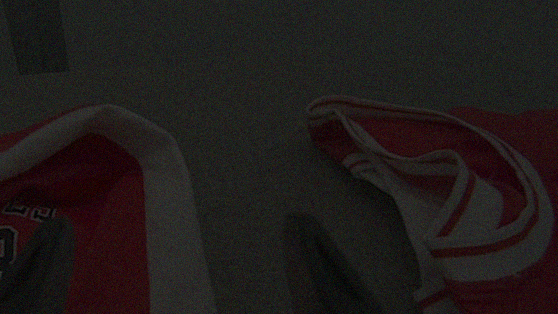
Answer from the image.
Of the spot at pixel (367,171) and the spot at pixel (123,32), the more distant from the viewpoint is the spot at pixel (123,32).
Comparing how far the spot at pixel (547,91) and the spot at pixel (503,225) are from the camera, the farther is the spot at pixel (547,91).
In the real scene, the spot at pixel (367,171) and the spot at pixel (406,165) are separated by 2 cm, point to point.
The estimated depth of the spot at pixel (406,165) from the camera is 27 cm.
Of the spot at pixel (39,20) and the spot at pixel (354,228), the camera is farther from the spot at pixel (39,20).
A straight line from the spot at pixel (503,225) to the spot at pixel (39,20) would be 66 cm long.
